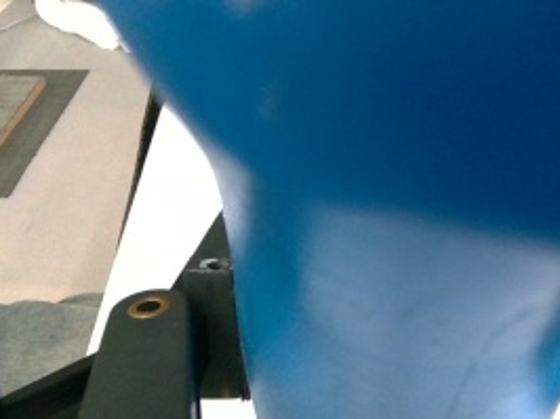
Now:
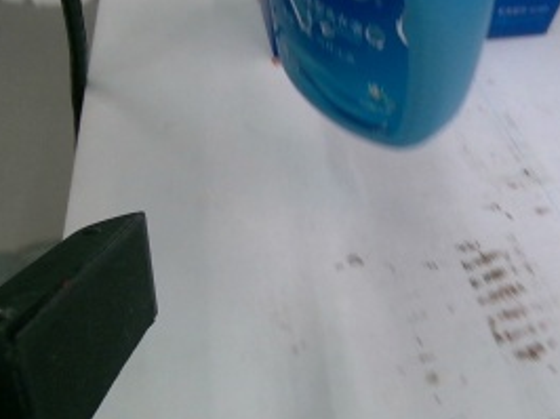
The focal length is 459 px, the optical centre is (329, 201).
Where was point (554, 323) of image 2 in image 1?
out of view
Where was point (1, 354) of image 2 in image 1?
on the gripper
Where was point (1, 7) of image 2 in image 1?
[96, 52]
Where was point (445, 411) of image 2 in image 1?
out of view
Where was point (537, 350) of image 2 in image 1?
out of view
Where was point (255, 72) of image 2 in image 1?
hidden
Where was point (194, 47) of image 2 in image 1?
hidden
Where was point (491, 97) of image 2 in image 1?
out of view
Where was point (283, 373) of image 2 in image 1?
out of view
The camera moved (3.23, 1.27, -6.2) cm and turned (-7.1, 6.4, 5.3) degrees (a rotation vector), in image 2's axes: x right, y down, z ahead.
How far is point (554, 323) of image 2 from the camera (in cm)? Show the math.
Match in image 1: out of view, so can't triangulate
Depth by eye ≈ 24.3 cm
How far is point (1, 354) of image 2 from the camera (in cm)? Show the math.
Match in image 1: it moves with the camera, so can't triangulate
Depth by eye ≈ 5.5 cm
